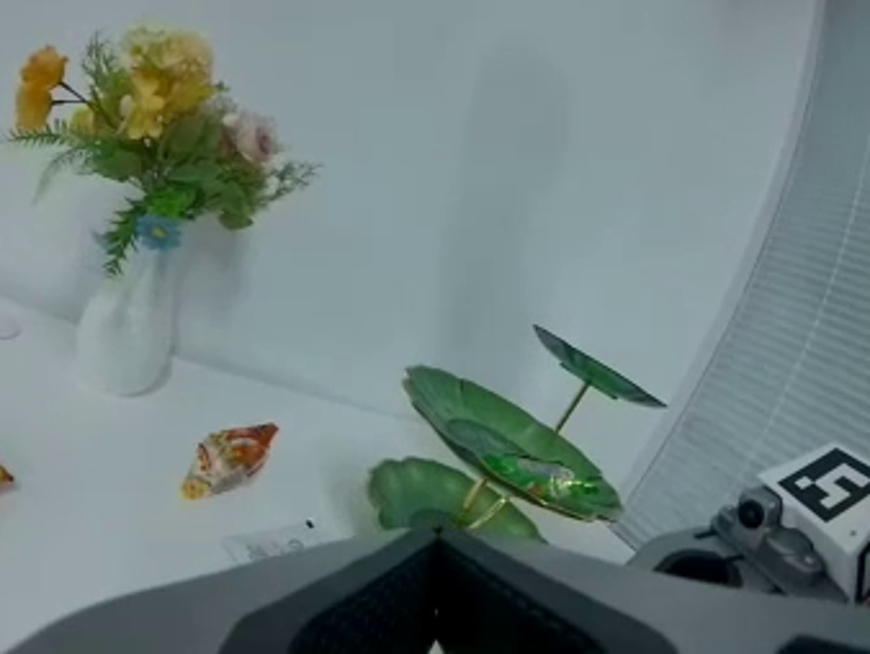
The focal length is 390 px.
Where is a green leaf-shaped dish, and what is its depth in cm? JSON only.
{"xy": [541, 472], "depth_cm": 25.8}
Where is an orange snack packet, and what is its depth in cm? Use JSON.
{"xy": [232, 457], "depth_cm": 31.2}
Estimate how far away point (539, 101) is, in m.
0.550
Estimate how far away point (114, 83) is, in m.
0.213
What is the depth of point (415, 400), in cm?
27.1
